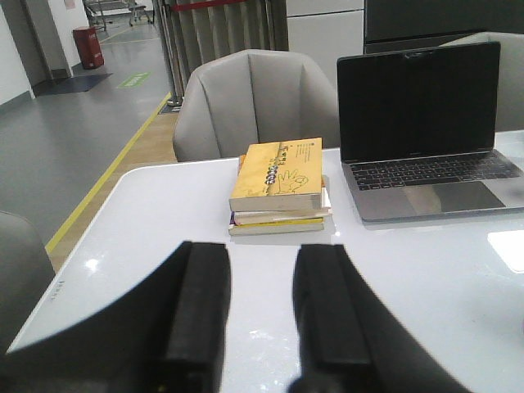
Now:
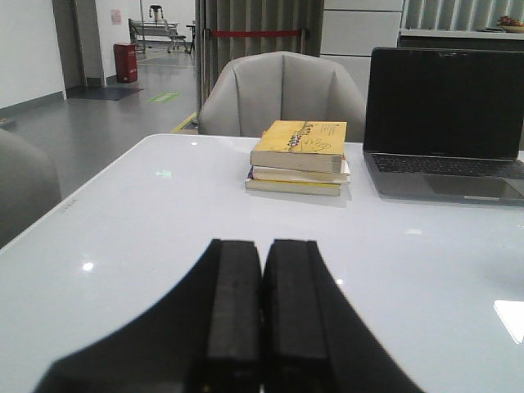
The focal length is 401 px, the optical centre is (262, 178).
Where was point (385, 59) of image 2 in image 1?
[351, 67]
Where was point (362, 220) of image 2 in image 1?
hidden
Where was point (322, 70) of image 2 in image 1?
[291, 66]
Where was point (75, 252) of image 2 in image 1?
hidden
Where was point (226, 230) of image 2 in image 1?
hidden
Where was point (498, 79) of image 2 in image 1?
[467, 73]
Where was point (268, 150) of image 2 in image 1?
[247, 195]
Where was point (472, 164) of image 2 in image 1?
[449, 163]
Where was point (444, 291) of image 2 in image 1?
[433, 346]
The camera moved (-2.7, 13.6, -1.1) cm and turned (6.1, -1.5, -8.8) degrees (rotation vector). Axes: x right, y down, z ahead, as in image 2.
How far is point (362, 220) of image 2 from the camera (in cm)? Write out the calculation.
Match in image 1: hidden, so can't triangulate
Depth by eye ~ 56.2 cm
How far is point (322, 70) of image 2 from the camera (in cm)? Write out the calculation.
Match in image 1: (291, 66)
Lens distortion: small
Corrected for the turn = (291, 66) rotated by (-6.1, 1.5, 8.8) degrees = (314, 117)
Parallax in y = 117 - 70 = 47 px
Pixels from centre = 117 - 178 = -61 px
Depth = (focal length * move down - pixels from centre * move ahead) / parallax = (401 * 13.6 - (-61) * (-1.1)) / 47 = (5453.6 - 67.1) / 47 = 5386.5 / 47 = 114.6 cm
